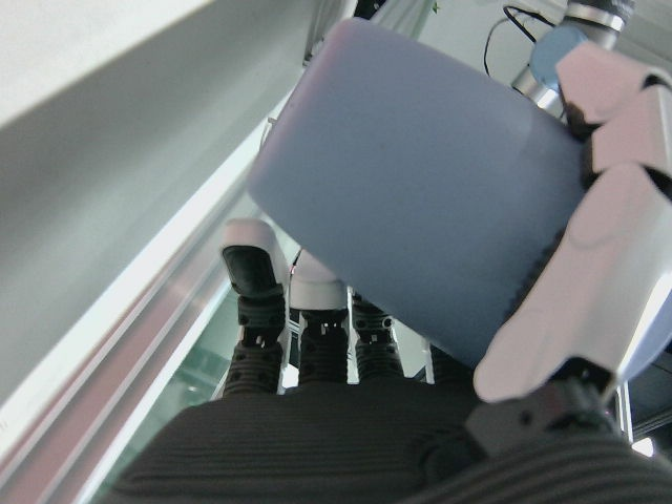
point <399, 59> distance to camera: 12.0 cm
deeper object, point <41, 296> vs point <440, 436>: point <41, 296>
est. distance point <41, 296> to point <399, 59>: 49.7 cm
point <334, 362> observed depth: 18.7 cm
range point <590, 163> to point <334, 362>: 11.8 cm
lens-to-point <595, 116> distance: 11.1 cm
